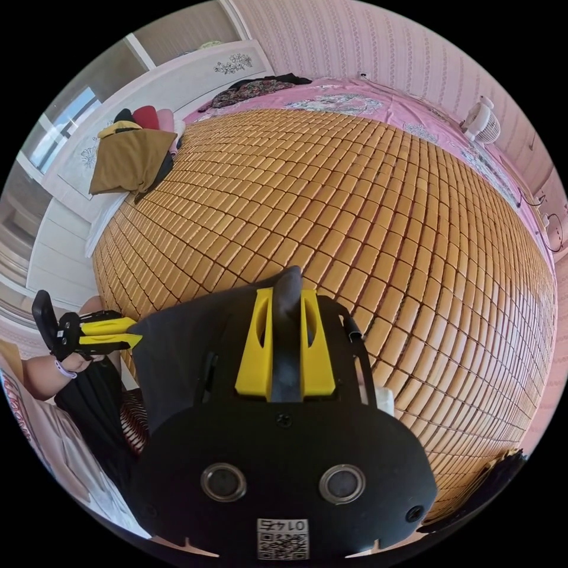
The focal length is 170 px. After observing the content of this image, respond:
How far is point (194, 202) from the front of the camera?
0.947ft

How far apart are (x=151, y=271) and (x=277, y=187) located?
284 millimetres

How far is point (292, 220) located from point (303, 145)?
8.67 inches

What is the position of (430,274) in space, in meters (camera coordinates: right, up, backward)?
(0.192, 0.020, -0.167)

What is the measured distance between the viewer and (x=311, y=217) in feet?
0.748

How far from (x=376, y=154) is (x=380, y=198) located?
0.448ft

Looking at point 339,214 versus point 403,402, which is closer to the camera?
point 403,402

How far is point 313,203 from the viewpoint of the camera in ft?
0.769

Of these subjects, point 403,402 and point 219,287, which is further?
point 219,287

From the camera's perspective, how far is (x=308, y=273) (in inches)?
7.98

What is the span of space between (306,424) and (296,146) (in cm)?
43.1

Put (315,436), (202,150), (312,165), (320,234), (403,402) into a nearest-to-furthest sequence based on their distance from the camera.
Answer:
(315,436)
(403,402)
(320,234)
(312,165)
(202,150)

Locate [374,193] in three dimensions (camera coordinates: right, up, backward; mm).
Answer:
(144, 153, -216)

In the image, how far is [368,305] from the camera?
0.574 ft

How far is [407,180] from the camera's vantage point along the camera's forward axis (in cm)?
21.0

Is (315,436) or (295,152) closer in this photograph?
(315,436)

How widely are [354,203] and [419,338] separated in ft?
0.676

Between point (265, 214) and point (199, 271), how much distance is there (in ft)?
0.444

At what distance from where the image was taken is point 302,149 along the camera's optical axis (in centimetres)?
27.6

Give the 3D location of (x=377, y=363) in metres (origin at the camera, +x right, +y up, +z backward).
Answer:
(0.102, -0.080, -0.154)

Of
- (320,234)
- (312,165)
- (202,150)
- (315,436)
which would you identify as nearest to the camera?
(315,436)

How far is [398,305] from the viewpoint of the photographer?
166 millimetres

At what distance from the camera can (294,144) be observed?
0.286 metres
